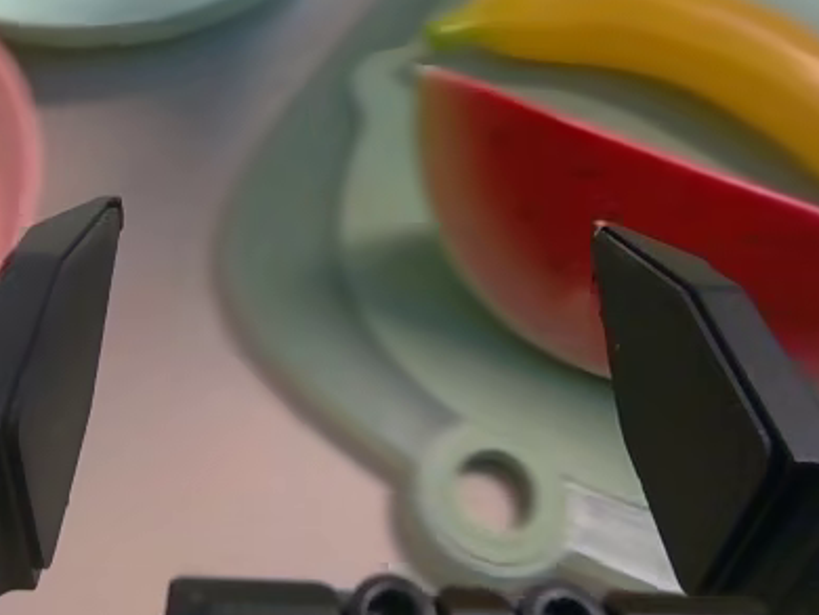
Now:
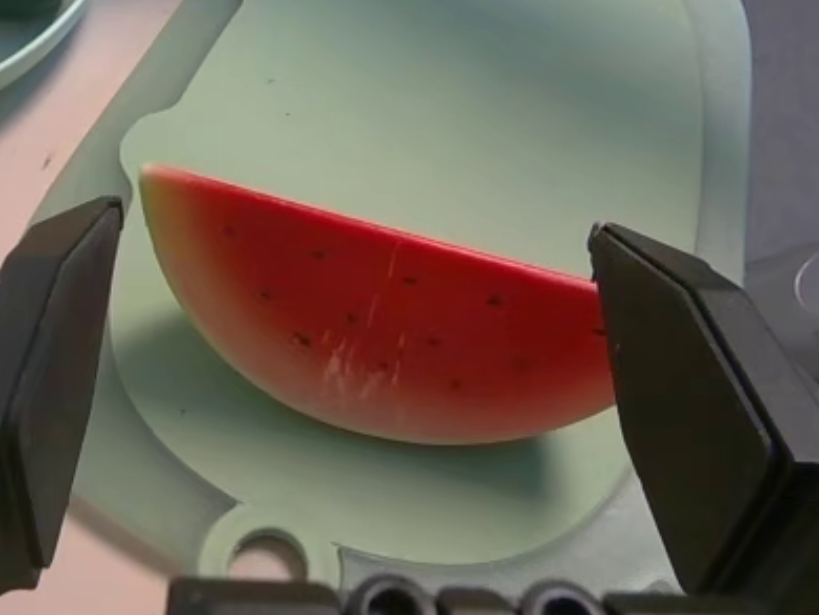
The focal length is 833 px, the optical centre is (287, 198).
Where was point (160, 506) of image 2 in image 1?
[388, 414]
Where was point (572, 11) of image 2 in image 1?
[816, 0]
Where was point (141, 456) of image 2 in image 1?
[370, 365]
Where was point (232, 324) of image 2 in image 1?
[490, 243]
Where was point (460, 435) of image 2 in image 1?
hidden
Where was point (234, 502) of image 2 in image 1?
[461, 420]
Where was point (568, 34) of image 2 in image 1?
[811, 23]
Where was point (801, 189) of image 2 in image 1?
out of view
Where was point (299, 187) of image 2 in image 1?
hidden
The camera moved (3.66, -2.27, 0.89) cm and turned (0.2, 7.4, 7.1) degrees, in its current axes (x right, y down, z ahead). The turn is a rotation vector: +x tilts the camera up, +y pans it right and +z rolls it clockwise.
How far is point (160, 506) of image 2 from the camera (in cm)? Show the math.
Match in image 1: (388, 414)
Lens distortion: small
Corrected for the turn = (388, 414) rotated by (-0.2, -7.4, -7.1) degrees = (306, 408)
Disparity in x = 306 − 160 = 146 px
Pixels from centre = 306 − 287 = 19 px
Depth = (focal length × move right − pixels from centre × move ahead) ÷ disparity = (833 × 3.66 − 19 × 0.89) ÷ 146 = (3048.78 − 16.91) ÷ 146 = 3031.87 ÷ 146 = 20.8 cm
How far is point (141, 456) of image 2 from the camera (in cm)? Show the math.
Match in image 1: (370, 365)
Lens distortion: small
Corrected for the turn = (370, 365) rotated by (-0.2, -7.4, -7.1) degrees = (282, 362)
Disparity in x = 282 − 141 = 141 px
Pixels from centre = 282 − 287 = -5 px
Depth = (focal length × move right − pixels from centre × move ahead) ÷ disparity = (833 × 3.66 − (-5) × 0.89) ÷ 141 = (3048.78 − (-4.45)) ÷ 141 = 3053.23 ÷ 141 = 21.7 cm
